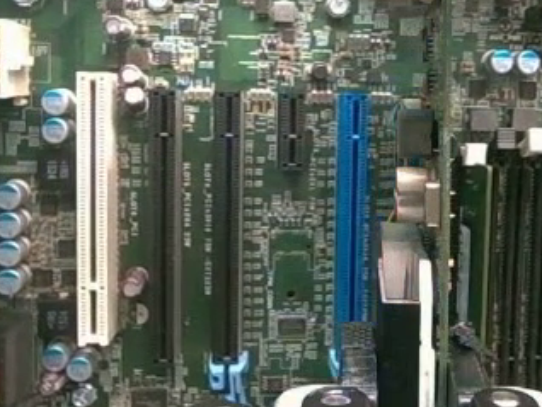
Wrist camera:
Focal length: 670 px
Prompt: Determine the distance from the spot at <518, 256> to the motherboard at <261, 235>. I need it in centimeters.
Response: 9.1

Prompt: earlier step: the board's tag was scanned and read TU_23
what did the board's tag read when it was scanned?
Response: the tag read TU_23.

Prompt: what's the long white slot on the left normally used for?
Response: it's used for plugging in an expansion card.

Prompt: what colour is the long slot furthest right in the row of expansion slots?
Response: it's blue.

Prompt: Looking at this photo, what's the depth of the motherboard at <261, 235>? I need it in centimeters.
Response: 23.4

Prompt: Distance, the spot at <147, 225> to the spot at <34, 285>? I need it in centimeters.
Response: 4.0

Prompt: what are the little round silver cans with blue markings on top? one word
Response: capacitors

